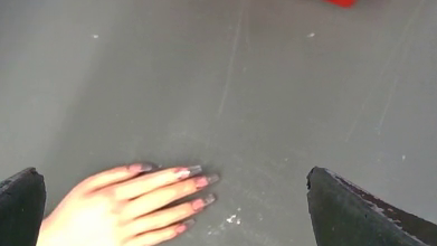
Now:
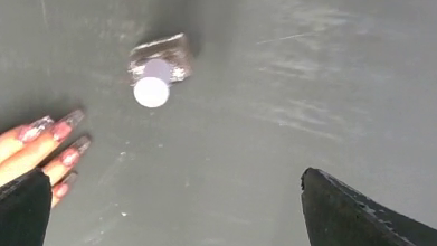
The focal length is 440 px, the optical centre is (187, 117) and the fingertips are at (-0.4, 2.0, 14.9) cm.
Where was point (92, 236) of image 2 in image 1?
out of view
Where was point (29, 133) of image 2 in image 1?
[184, 172]
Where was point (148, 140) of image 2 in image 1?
[253, 212]
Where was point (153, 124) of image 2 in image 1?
[261, 201]
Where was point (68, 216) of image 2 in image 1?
out of view
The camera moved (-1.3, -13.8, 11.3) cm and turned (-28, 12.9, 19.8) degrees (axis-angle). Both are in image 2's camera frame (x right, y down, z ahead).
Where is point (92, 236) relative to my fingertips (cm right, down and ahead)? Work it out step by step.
Match in image 1: out of view, so can't triangulate
Estimated depth ≈ 33.1 cm
Right of the camera = (x - centre x) * depth / focal length = (92 - 187) * 33.1 / 440 = -7.1 cm
Down from the camera = (y - centre y) * depth / focal length = (236 - 117) * 33.1 / 440 = 9.0 cm
Offset = (right, down, depth) - fingertips = (-7.1, 9.0, 33.1) - (-0.4, 2.0, 14.9) = (-6.7, 7.0, 18.2) cm
Is that point where the fingertips would close? no
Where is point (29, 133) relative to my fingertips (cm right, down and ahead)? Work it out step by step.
Match in image 1: (184, 172)
Lens distortion: small
Without the rotation = (184, 172) rotated by (28, -12.9, -19.8) degrees = (61, -32)
Parallax in y = -32 - 133 = -165 px
Pixels from centre = -32 - 117 = -149 px
Depth = (focal length * move down - pixels from centre * move ahead) / parallax = (440 * (-13.8) - (-149) * 11.3) / (-165) = (-6072 - (-1683.7)) / (-165) = -4388.3 / (-165) = 26.6 cm
Right of the camera = (x - centre x) * depth / focal length = (29 - 187) * 26.6 / 440 = -9.6 cm
Down from the camera = (y - centre y) * depth / focal length = (133 - 117) * 26.6 / 440 = 1.0 cm
Offset = (right, down, depth) - fingertips = (-9.6, 1.0, 26.6) - (-0.4, 2.0, 14.9) = (-9.2, -1.0, 11.7) cm
Is that point where the fingertips would close? no
